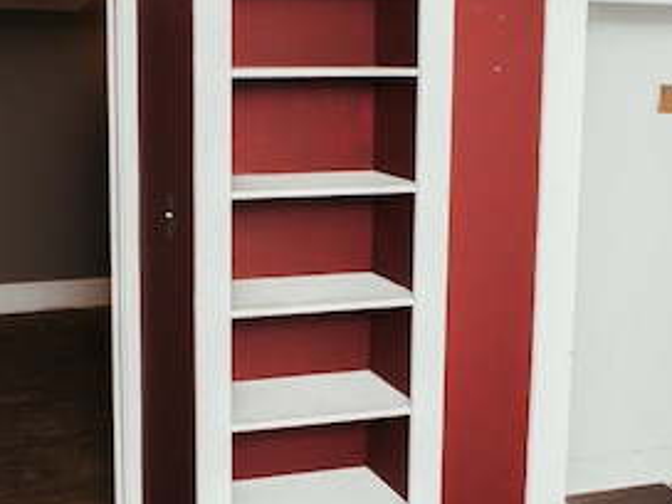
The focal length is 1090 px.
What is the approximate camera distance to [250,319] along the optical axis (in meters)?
3.40

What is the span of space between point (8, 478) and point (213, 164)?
2.17 meters

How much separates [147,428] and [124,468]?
196mm

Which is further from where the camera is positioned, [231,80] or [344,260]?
[344,260]

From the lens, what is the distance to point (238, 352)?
11.2 ft

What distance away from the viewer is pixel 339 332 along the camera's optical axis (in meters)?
3.53

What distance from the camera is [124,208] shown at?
3.57 m

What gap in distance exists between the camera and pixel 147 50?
3389mm

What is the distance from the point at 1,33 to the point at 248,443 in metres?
4.28

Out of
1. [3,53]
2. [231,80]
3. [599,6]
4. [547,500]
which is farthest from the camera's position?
[3,53]

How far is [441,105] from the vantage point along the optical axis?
311cm

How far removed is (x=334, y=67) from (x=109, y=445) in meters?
2.37

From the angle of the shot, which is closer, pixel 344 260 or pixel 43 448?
pixel 344 260

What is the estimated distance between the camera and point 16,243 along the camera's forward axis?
713 centimetres

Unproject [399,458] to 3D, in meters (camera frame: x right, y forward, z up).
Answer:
(0.19, 3.38, -0.63)

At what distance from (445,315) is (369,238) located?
0.41 meters

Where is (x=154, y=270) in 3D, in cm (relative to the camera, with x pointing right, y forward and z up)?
(-58, 345, -6)

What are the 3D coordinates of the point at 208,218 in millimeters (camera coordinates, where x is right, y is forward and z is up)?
(-346, 2934, 90)

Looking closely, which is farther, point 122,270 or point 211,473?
point 122,270

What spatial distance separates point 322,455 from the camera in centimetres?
358

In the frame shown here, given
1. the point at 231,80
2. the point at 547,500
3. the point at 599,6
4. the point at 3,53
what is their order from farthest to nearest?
1. the point at 3,53
2. the point at 599,6
3. the point at 547,500
4. the point at 231,80

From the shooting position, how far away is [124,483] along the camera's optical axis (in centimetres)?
376

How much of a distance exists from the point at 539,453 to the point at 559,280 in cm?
55
